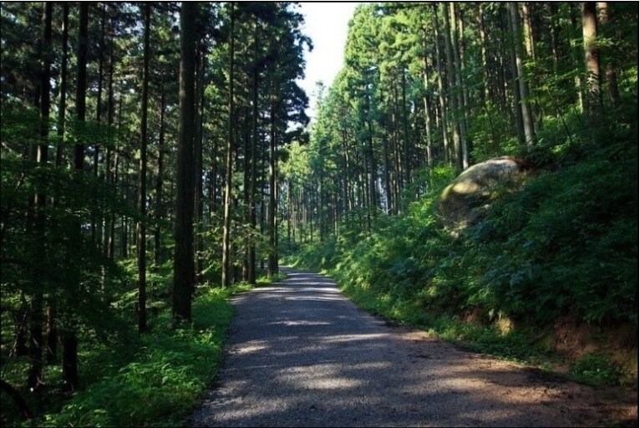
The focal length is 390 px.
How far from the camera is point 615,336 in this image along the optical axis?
540 centimetres

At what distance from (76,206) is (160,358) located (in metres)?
2.78

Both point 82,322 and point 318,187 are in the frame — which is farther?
point 318,187

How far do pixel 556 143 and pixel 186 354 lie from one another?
1150 centimetres

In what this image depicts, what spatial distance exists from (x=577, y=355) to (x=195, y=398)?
542cm

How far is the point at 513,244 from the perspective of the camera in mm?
8547

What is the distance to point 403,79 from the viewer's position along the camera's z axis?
2909cm

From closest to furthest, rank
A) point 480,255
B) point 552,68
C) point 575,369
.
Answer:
point 575,369 < point 480,255 < point 552,68

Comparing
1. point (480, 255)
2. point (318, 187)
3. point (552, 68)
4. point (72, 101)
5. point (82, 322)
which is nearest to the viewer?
point (82, 322)

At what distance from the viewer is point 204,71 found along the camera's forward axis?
18328mm

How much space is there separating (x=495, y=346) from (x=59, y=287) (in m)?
7.13

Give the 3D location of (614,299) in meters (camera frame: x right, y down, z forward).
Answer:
(4.05, 1.18, 5.39)

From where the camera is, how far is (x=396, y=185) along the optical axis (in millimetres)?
35500

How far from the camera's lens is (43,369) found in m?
9.89

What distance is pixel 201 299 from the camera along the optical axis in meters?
14.8

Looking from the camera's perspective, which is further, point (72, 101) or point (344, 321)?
point (72, 101)

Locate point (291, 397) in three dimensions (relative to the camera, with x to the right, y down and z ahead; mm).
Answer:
(-363, 2312, 4938)

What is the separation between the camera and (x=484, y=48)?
22.1m

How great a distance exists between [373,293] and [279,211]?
162 ft

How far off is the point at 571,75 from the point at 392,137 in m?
29.1

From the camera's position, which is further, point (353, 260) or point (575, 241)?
point (353, 260)

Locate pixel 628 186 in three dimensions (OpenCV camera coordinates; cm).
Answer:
(519, -46, 658)

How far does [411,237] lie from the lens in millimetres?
15430
